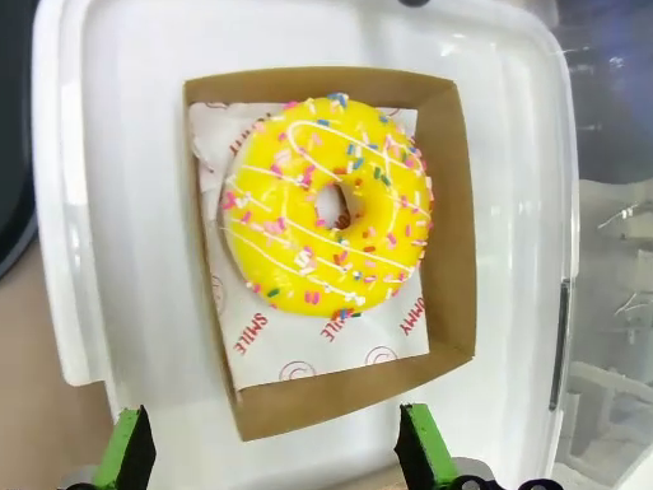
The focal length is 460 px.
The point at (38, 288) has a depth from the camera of 16.4cm.
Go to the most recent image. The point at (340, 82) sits 18.9cm from the camera.
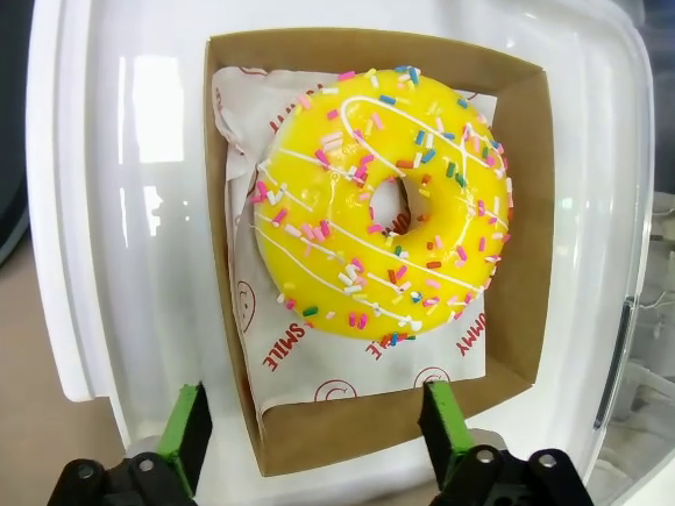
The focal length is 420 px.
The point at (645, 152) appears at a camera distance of 20.3cm.
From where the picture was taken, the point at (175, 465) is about 9.1cm away.
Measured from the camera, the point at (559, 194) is 20.2cm away.
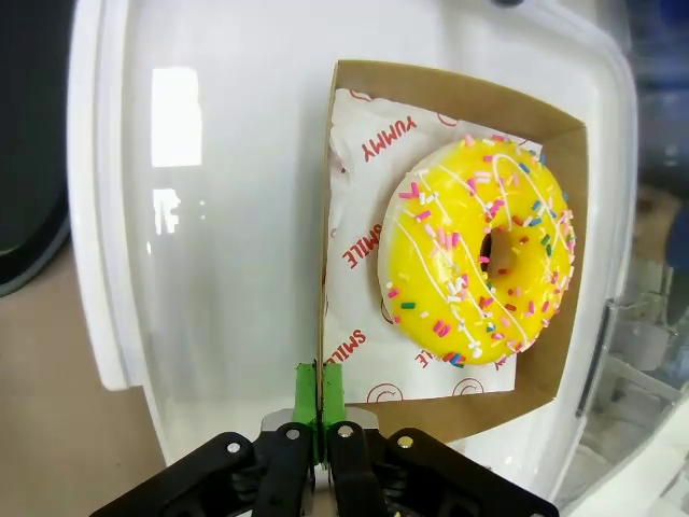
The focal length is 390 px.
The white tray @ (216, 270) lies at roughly 14.4cm from the camera.
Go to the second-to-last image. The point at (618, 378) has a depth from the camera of 23.1cm.
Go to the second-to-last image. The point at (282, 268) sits 12.5cm from the camera.
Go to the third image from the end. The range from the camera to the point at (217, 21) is 17.7cm.
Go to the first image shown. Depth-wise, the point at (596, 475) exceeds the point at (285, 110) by 33.0cm.
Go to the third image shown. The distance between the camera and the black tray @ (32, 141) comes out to 10.9cm.
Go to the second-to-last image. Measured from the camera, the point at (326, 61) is 12.9cm away.
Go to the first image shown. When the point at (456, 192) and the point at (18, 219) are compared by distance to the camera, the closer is the point at (18, 219).
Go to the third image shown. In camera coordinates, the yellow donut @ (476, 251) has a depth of 12.5cm.
